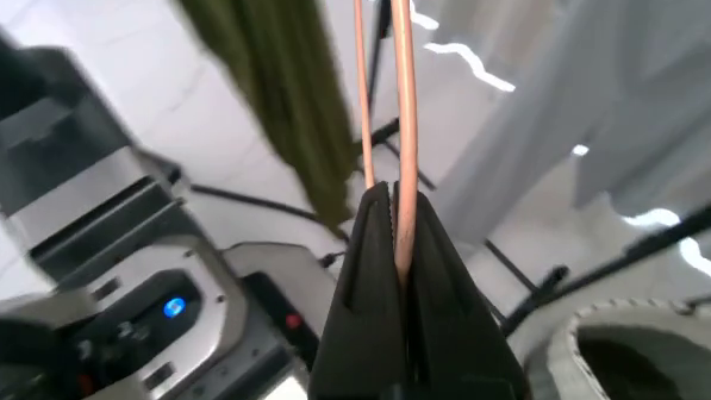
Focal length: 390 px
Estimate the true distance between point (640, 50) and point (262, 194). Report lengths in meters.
0.974 meters

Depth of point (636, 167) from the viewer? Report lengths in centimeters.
72.3 centimeters

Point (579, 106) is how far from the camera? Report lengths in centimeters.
56.6 centimeters

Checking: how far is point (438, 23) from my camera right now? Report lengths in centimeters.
152.0 centimeters

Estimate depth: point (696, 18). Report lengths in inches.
17.6 inches

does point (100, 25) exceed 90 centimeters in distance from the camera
yep

